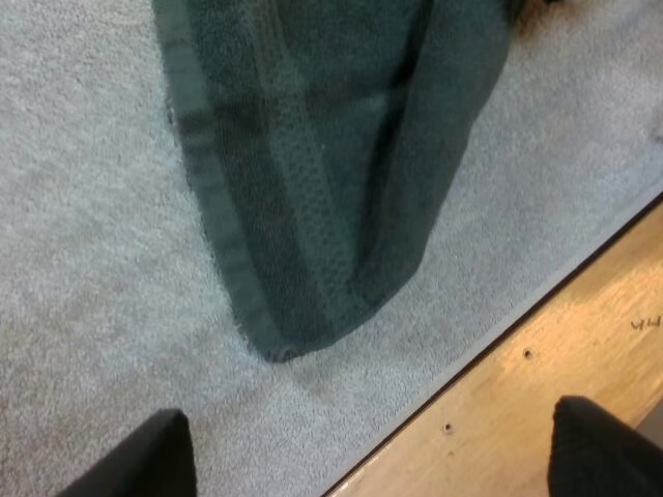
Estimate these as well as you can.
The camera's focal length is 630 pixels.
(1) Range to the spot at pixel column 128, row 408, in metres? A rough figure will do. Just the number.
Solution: 0.31
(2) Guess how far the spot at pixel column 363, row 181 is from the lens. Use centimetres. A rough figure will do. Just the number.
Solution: 36
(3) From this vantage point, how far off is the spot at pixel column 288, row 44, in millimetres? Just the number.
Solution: 355
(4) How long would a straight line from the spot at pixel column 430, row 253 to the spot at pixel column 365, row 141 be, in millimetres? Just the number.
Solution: 76
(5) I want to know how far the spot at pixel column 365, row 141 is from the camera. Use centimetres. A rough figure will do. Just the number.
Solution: 36
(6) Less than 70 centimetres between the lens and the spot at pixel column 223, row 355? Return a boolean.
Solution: True
